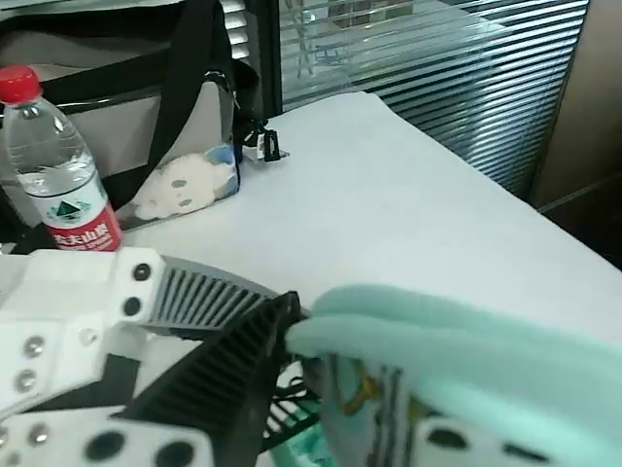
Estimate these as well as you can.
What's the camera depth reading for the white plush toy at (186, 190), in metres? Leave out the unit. 0.519
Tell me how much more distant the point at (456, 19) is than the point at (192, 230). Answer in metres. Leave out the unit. 0.301
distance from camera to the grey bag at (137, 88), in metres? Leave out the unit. 0.426
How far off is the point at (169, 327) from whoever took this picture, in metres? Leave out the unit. 0.134
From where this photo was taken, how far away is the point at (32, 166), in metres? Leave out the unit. 0.377
